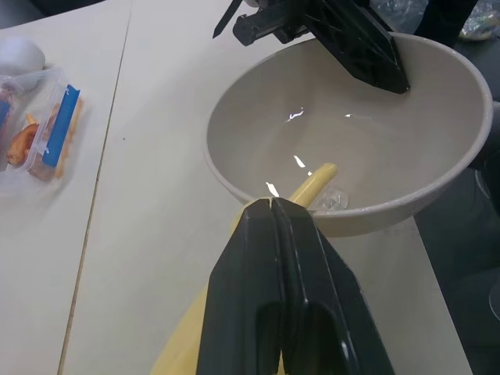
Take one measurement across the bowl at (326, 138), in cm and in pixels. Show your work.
True span ≈ 12.6 cm
Endpoints: (205, 147), (490, 126)
Span in pixels = √((490 − 205)² + (147 − 126)²) = 286 px
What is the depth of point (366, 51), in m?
0.17
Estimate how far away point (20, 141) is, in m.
0.39
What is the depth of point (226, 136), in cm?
18.3
